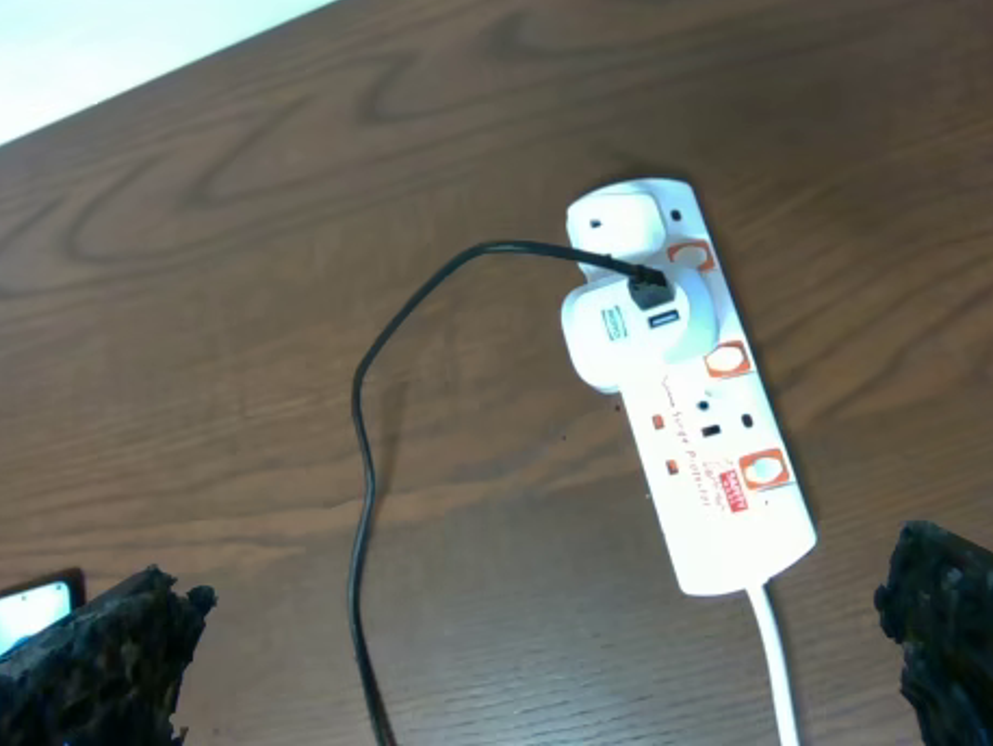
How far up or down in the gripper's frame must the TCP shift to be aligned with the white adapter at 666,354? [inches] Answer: Down by 2.4 inches
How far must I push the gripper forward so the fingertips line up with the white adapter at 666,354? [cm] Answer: 21.6 centimeters
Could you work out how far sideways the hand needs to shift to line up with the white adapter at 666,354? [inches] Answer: Right by 2.8 inches
